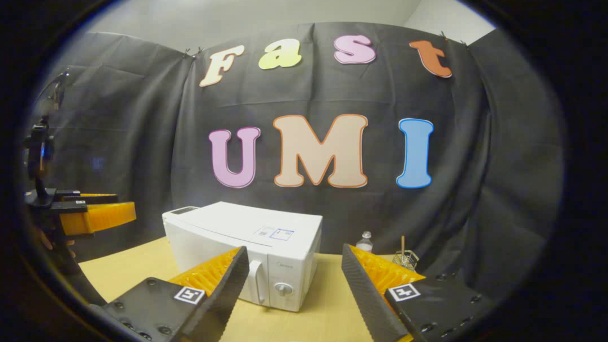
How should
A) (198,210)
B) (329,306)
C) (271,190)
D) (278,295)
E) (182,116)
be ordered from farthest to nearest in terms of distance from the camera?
(182,116) → (271,190) → (198,210) → (329,306) → (278,295)

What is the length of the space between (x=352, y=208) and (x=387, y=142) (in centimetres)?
31.5

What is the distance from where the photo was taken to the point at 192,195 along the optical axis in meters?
0.834

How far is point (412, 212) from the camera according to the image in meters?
0.616

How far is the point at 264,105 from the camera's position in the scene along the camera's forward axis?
724 mm

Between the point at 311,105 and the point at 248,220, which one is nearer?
the point at 248,220

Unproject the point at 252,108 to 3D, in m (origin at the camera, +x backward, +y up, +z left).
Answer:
(-0.736, 0.315, 0.226)

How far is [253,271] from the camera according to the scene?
0.309 metres

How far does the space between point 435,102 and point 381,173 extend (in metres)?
0.441

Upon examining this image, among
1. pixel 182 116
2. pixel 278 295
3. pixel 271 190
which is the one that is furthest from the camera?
pixel 182 116

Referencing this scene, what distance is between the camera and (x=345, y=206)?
2.196 feet

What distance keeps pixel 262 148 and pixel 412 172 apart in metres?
0.616

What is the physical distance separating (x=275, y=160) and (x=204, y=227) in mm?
413

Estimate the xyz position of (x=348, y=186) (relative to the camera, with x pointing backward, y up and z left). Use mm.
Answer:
(-664, -67, -167)

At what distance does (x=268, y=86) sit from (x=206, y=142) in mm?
431

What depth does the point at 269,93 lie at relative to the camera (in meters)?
0.717

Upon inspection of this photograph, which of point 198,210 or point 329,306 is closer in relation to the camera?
point 329,306

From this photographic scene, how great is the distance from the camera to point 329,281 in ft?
1.638

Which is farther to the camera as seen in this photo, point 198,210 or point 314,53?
point 314,53

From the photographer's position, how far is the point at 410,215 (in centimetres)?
61.8

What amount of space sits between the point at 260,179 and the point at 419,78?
875 mm

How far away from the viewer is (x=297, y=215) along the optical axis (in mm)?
573

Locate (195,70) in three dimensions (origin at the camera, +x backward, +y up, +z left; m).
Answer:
(-0.807, 0.716, 0.666)
